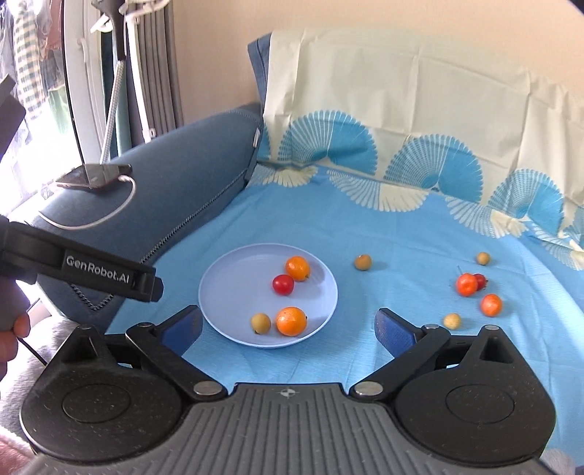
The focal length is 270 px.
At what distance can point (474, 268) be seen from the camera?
42.5cm

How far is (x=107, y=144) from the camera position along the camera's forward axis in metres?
0.648

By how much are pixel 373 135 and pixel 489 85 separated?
1.132ft

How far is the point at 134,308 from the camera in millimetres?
328

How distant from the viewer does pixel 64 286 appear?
0.255 metres

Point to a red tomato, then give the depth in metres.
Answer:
[283, 284], 0.382 metres

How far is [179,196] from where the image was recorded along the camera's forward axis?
456 millimetres

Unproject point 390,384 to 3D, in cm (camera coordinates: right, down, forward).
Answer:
(2.5, 3.5, 5.8)

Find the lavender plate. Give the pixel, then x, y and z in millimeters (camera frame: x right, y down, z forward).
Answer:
[234, 289], at (-81, 63, 390)

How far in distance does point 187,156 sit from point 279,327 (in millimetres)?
369

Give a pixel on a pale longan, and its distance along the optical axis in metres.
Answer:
(260,322), 0.328 metres

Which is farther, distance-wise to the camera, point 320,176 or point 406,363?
point 320,176

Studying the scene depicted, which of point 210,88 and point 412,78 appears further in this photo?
point 210,88

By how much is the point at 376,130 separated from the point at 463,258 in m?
0.357

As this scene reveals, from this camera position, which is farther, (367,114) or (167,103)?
(167,103)

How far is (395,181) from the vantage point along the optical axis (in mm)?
637

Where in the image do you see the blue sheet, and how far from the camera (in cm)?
[383,238], 50.2 cm

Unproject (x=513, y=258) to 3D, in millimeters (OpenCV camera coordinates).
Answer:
(471, 27, 434)

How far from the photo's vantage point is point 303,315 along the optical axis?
1.063ft

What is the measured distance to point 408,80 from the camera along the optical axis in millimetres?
520

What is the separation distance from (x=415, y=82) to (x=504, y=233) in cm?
41.1
